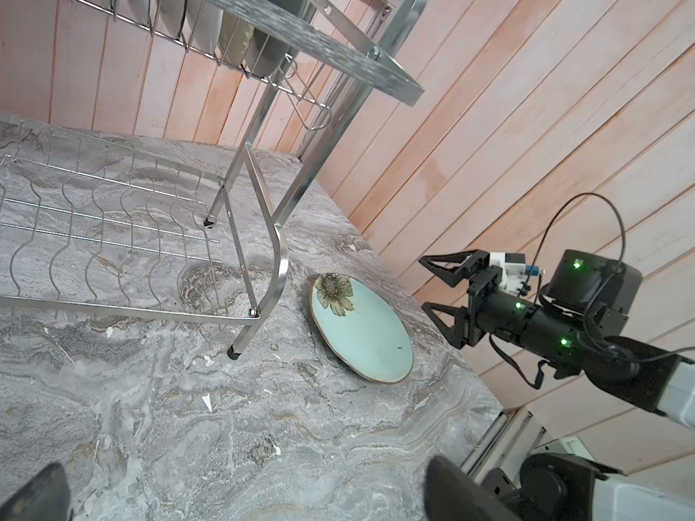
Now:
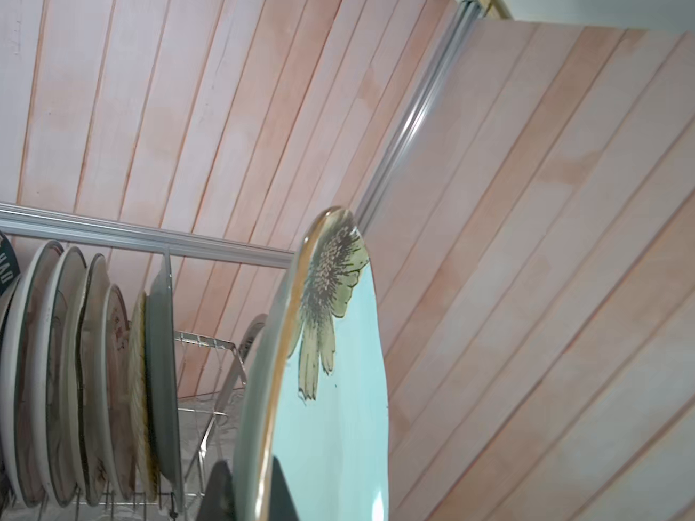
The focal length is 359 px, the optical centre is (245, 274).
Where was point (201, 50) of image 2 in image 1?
out of view
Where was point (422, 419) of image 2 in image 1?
[462, 173]
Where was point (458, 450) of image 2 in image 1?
[495, 200]
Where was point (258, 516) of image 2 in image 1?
moved
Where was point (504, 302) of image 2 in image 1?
[610, 16]
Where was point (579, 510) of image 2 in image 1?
[613, 241]
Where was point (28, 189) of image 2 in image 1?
out of view
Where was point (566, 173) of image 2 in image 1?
out of view
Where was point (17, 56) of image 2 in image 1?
out of view
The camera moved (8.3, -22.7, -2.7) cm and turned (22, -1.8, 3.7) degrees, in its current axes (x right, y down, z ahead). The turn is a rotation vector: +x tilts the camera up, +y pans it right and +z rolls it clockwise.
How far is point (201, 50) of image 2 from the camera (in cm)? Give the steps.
Same point in image 1: out of view, so can't triangulate
Depth ≈ 54.3 cm
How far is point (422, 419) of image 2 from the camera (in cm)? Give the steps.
Same point in image 1: (462, 173)
Lens distortion: small, but non-square pixels can throw off triangulation
Depth ≈ 77.1 cm
